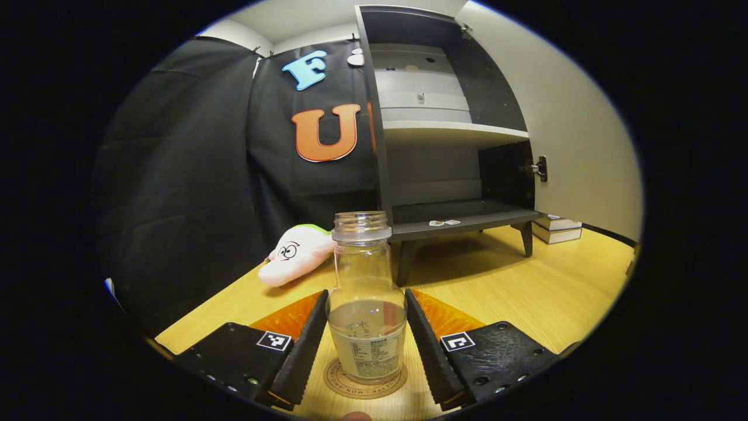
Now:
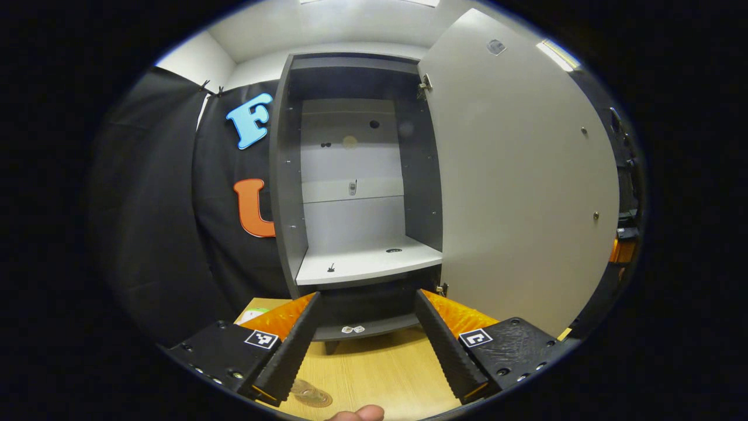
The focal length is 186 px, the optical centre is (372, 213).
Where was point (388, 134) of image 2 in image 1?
[444, 67]
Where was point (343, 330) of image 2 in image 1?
[432, 223]
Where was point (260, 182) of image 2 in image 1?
[321, 112]
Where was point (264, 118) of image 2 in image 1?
[321, 66]
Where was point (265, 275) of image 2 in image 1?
[313, 205]
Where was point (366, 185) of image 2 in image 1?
[432, 98]
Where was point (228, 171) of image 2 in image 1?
[285, 107]
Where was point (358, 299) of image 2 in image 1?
[438, 206]
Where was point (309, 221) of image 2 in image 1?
hidden
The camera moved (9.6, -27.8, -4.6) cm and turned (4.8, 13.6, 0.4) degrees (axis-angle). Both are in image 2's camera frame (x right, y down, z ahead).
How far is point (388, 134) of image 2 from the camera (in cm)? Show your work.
Same point in image 1: (444, 67)
Lens distortion: too large to triangulate
Depth ≈ 60.9 cm
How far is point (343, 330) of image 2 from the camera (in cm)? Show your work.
Same point in image 1: (432, 223)
Lens distortion: too large to triangulate
Depth ≈ 37.1 cm
